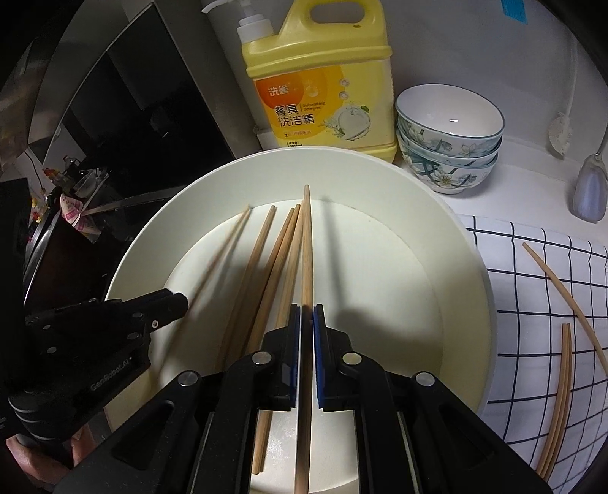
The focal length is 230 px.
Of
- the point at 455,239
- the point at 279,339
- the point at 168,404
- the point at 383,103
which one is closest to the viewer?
the point at 168,404

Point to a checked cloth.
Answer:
(524,304)

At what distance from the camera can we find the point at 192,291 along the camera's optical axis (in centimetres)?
20.8

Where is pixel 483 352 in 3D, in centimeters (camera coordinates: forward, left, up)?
(8.1, -8.5, -4.4)

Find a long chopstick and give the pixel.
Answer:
[307,243]

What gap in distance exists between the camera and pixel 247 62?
6.27 inches

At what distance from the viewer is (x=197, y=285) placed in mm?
210

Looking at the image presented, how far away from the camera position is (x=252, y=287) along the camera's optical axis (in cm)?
19.1

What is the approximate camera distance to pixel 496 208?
0.655 ft

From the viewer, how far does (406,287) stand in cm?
16.1

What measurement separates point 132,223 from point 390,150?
18.53 inches

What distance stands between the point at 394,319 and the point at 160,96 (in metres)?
0.355

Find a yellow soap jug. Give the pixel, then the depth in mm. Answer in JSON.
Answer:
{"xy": [319, 95], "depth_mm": 179}

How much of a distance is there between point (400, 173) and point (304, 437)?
168 millimetres

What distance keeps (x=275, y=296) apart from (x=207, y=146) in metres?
0.231

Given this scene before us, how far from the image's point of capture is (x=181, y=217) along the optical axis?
8.46 inches

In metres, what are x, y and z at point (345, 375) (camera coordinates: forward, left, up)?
(0.072, -0.014, -0.039)

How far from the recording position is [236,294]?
0.192 metres

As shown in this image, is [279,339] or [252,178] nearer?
[279,339]

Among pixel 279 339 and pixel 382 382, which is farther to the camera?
pixel 279 339
